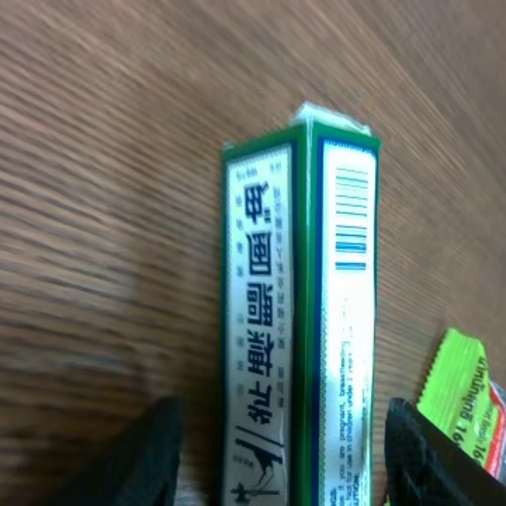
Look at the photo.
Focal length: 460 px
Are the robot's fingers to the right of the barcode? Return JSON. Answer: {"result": false}
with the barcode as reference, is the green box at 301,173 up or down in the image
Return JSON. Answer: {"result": "up"}
